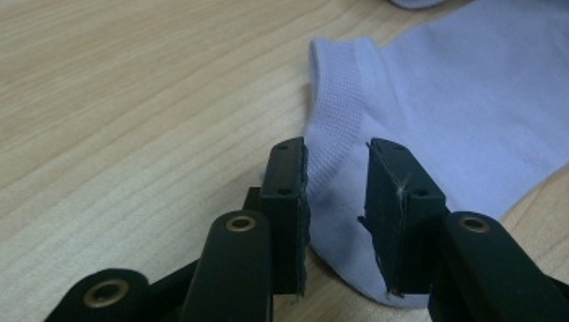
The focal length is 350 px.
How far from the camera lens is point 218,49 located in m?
0.146

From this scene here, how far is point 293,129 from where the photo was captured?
0.131 meters

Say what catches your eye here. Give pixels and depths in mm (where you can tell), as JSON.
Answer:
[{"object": "flat sock", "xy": [482, 117], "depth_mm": 136}, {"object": "ribbed cuff band", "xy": [334, 96]}]

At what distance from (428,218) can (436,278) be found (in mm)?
13

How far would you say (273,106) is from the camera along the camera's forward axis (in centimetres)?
13.5

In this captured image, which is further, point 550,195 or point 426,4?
point 426,4

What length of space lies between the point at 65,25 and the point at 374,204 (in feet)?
0.473

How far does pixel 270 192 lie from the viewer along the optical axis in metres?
0.075

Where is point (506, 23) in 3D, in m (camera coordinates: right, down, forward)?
(0.104, -0.064, 0.158)

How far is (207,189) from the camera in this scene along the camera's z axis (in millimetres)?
119

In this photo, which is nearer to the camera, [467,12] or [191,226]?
[191,226]

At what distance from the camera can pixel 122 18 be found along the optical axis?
0.151m

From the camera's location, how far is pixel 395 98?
0.132m

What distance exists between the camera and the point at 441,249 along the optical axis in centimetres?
6.8

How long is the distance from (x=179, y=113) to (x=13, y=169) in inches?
2.19

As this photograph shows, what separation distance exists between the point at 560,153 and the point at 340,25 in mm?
104

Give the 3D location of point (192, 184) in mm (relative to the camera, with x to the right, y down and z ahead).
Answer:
(-31, 8, 120)

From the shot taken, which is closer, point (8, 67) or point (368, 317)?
point (368, 317)
